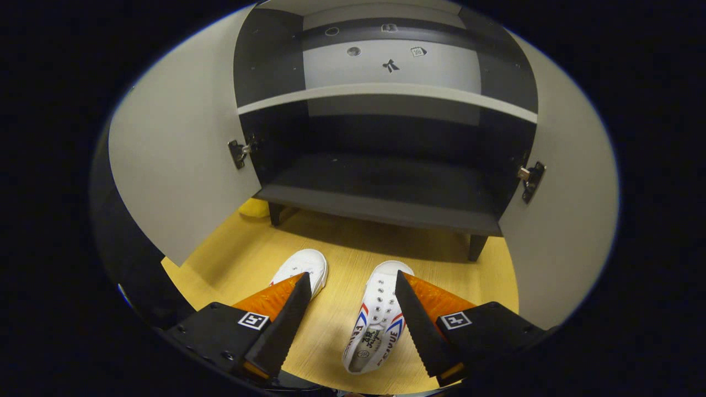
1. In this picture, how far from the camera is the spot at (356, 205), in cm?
roughly 25.6 centimetres
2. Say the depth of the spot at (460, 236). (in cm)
roughly 32.3 centimetres
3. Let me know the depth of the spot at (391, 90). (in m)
roughly 0.143 metres
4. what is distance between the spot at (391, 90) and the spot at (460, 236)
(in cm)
roughly 33.8 centimetres
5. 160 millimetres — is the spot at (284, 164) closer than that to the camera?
no
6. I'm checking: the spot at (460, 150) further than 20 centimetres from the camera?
yes
